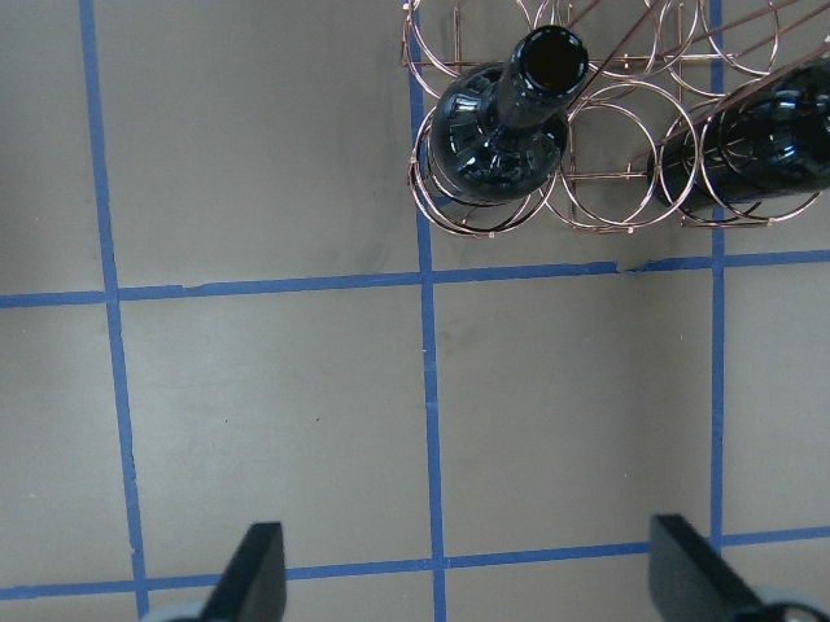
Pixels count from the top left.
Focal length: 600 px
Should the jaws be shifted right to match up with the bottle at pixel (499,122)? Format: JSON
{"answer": true}
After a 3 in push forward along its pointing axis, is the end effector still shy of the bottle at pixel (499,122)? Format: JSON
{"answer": true}
